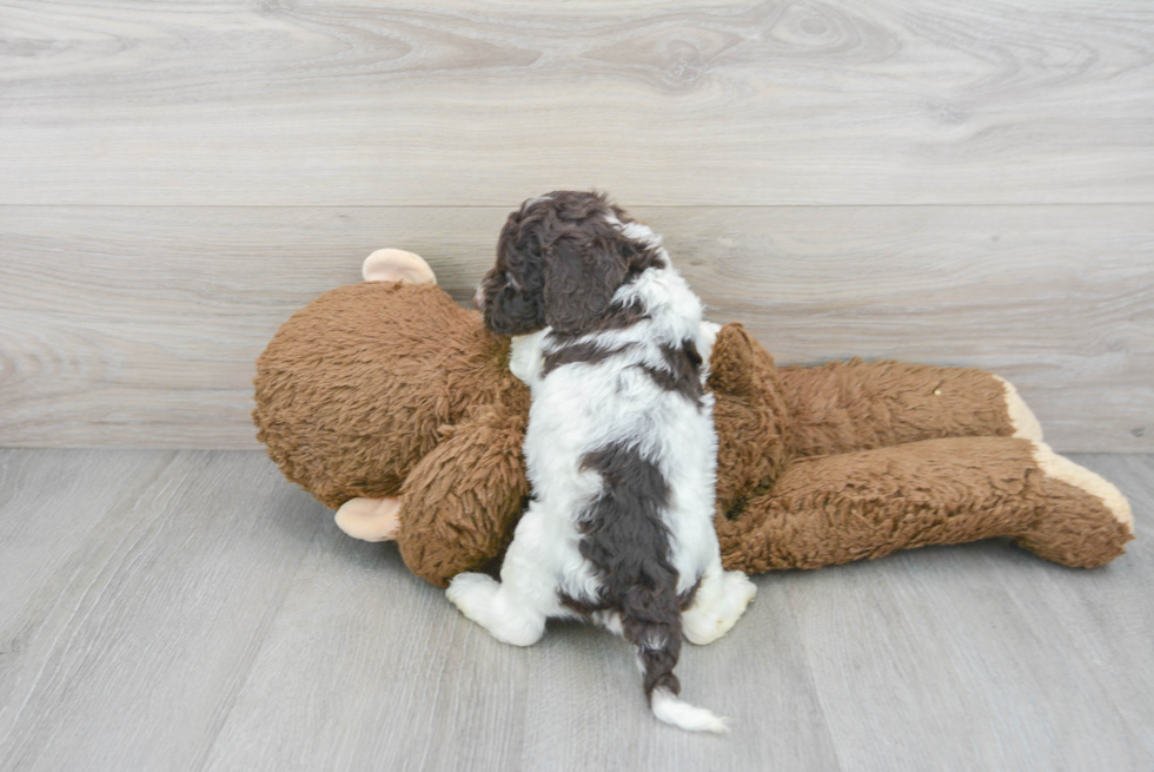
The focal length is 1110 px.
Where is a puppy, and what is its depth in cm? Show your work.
Position in the image: (608, 446)
Opposite edges: (575, 196), (655, 714)
Span in pixels = sqrt((655 - 575)**2 + (714 - 196)**2) = 524 px
Real span ~ 37.1 cm
Depth = focal length * real span / span in pixels = 1110 * 37.1 / 524 = 78.6 cm
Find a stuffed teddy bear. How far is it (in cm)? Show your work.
Position in the image: (783, 444)
Opposite edges: (259, 397), (1125, 503)
Span in pixels = sqrt((1125 - 259)**2 + (503 - 397)**2) = 872 px
Real span ~ 69.2 cm
Depth = focal length * real span / span in pixels = 1110 * 69.2 / 872 = 88.1 cm
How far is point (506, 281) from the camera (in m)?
0.799
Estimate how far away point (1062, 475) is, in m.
0.883
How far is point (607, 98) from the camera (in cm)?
90.2
